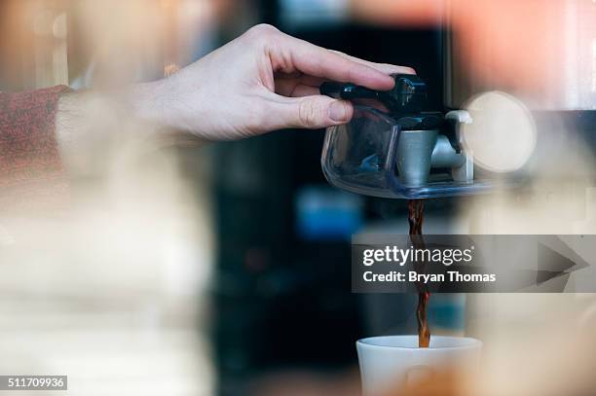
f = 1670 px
Width-wise, the black lever handle @ (391, 98) comes in at two centimetres.
At its longest, the black lever handle @ (391, 98) measures roughly seven centimetres.
The straight-line distance between the black lever handle @ (391, 98) and the clear plastic housing @ (378, 162) is five centimetres.
